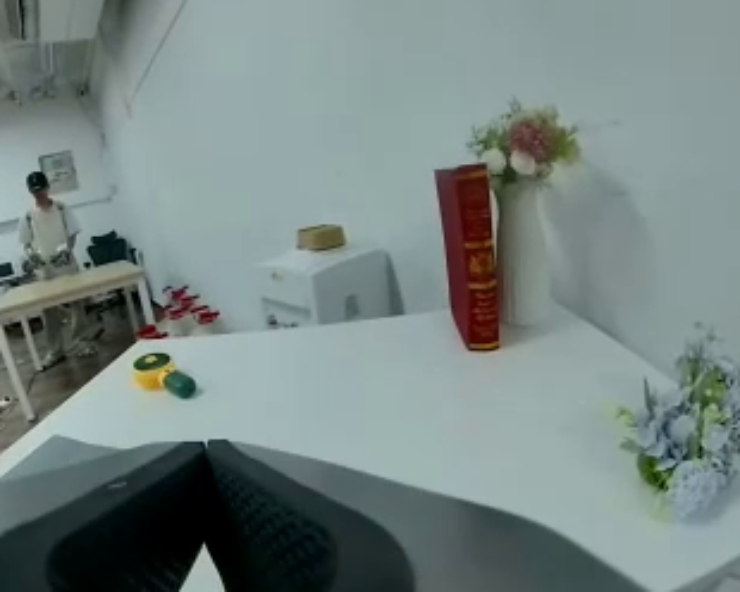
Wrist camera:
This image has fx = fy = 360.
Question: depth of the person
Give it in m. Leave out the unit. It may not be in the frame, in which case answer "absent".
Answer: 2.02

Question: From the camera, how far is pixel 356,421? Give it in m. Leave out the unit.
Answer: 0.46

